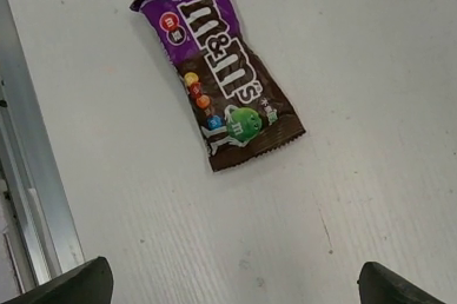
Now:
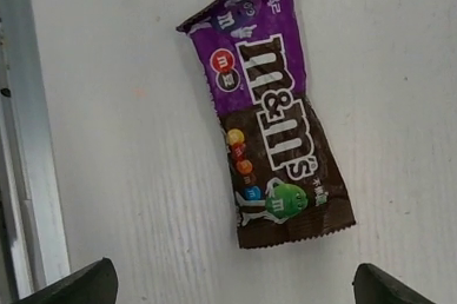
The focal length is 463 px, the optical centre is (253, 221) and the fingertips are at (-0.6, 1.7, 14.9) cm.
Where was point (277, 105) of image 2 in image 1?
[218, 46]
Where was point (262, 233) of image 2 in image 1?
[229, 156]
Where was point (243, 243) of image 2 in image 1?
[215, 167]
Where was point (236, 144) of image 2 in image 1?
[192, 84]
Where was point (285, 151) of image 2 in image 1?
[233, 81]
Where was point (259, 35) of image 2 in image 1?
out of view
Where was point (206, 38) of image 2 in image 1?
[154, 8]
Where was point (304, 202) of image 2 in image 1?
[258, 121]
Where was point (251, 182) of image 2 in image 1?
[211, 112]
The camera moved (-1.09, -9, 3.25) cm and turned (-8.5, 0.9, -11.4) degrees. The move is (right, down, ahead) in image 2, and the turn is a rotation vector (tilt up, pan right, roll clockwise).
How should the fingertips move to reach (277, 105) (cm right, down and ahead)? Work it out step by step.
Same point in image 1: (218, 46)
Lens distortion: small
With the camera's turn undone = (218, 46) rotated by (8.5, -0.9, 11.4) degrees = (253, -42)
Parallax in y = -42 - 105 = -147 px
Pixels from centre = -42 - 221 = -263 px
Depth = (focal length × move down - pixels from centre × move ahead) / parallax = (463 × (-9) - (-263) × 3.25) / (-147) = (-4167 - (-854.75)) / (-147) = -3312.25 / (-147) = 22.5 cm
Right of the camera = (x - centre x) × depth / focal length = (277 - 253) × 22.5 / 463 = 1.2 cm
Down from the camera = (y - centre y) × depth / focal length = (105 - 221) × 22.5 / 463 = -5.6 cm
From the fingertips = (right, down, depth) - fingertips = (1.2, -5.6, 22.5) - (-0.6, 1.7, 14.9) = (1.8, -7.3, 7.6) cm
Between the fingers? no
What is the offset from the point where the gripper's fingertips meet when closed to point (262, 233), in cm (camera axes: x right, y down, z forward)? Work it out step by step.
Same point in image 1: (229, 156)
Lens distortion: small
With the camera's turn undone = (229, 156) rotated by (8.5, -0.9, 11.4) degrees = (242, 80)
Parallax in y = 80 - 233 = -153 px
Pixels from centre = 80 - 221 = -141 px
Depth = (focal length × move down - pixels from centre × move ahead) / parallax = (463 × (-9) - (-141) × 3.25) / (-153) = (-4167 - (-458.25)) / (-153) = -3708.75 / (-153) = 24.2 cm
Right of the camera = (x - centre x) × depth / focal length = (262 - 253) × 24.2 / 463 = 0.5 cm
Down from the camera = (y - centre y) × depth / focal length = (233 - 221) × 24.2 / 463 = 0.6 cm
From the fingertips = (right, down, depth) - fingertips = (0.5, 0.6, 24.2) - (-0.6, 1.7, 14.9) = (1.1, -1.1, 9.3) cm
Between the fingers? no
